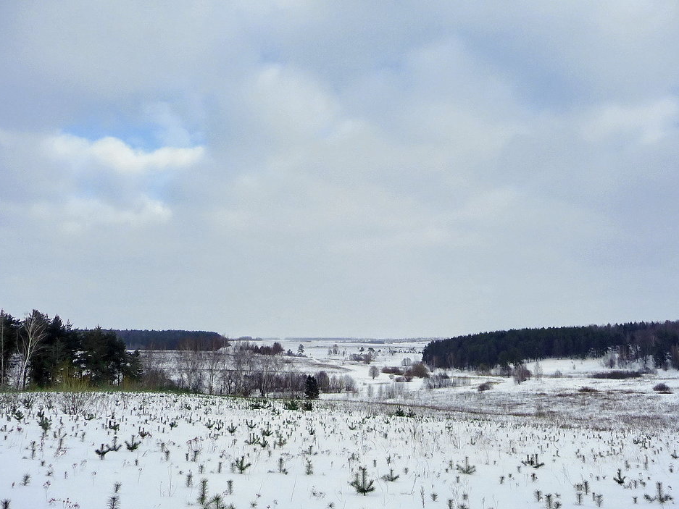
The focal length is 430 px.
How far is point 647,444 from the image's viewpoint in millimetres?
15502

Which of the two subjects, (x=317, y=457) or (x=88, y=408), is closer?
(x=317, y=457)

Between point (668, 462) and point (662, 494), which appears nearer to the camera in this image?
point (662, 494)

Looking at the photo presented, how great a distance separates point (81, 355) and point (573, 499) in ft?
160

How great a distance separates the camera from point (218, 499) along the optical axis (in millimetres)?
5636

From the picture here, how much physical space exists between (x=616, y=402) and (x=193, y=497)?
5172 cm

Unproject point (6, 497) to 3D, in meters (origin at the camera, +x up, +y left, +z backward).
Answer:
(-3.18, 4.33, -5.82)

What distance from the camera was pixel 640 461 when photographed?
38.3 ft

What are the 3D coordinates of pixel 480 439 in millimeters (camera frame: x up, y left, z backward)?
(-6242, -4742, -14294)

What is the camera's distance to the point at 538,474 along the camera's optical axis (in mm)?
9652

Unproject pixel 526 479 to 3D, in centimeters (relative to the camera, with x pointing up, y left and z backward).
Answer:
(-486, -404, -913)

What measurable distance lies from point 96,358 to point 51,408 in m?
36.7

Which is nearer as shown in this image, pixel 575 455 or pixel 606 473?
pixel 606 473

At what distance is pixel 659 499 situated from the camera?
24.4 feet

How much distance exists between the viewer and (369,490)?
23.8ft

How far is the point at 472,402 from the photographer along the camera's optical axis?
55.1 meters

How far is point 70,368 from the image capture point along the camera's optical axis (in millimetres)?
41770

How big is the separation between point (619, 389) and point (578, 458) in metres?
62.4

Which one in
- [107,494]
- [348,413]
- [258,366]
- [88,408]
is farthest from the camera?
[258,366]

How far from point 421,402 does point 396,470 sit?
5069 centimetres

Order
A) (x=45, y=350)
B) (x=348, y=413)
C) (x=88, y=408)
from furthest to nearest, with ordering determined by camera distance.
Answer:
(x=45, y=350)
(x=348, y=413)
(x=88, y=408)

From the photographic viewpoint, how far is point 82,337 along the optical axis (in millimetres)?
47820

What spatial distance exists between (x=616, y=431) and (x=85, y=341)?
48.0 metres
